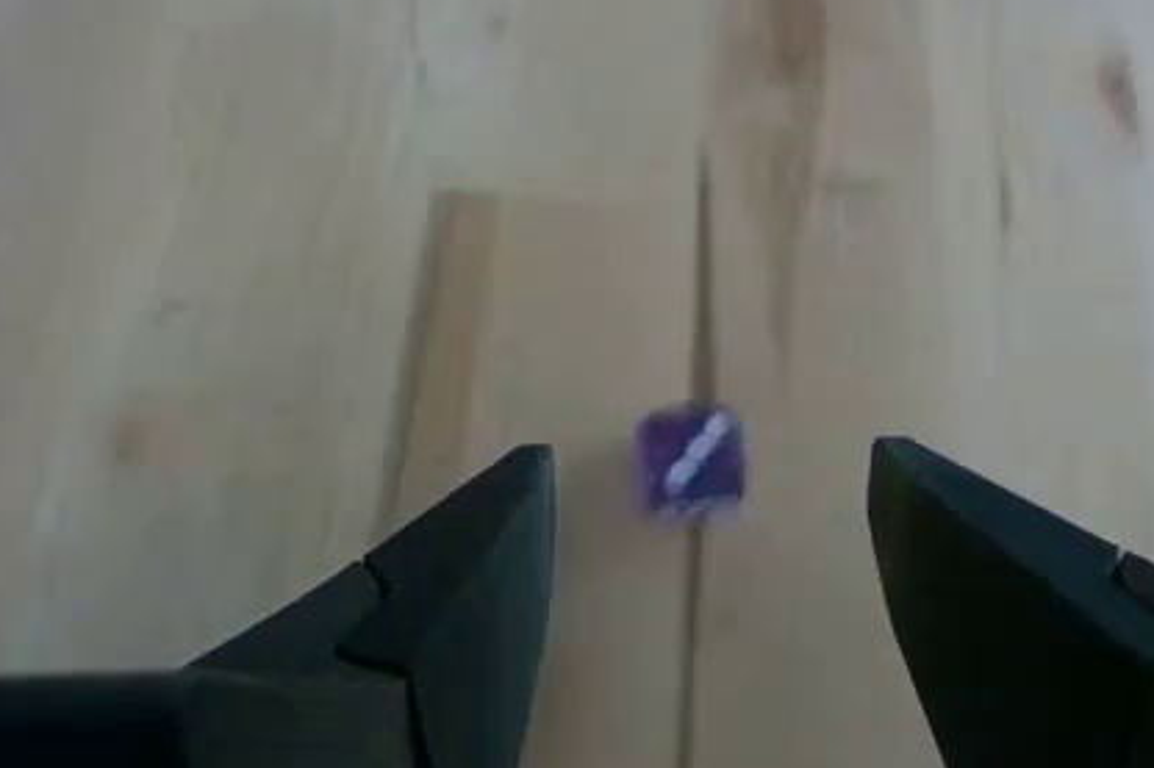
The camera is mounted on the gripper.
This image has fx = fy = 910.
From where this photo was taken, how far away is the tiny translucent purple die? Give it in mm.

125 millimetres.

How wide does the hand have to open to take the tiny translucent purple die? Give it in mm.

15 millimetres.

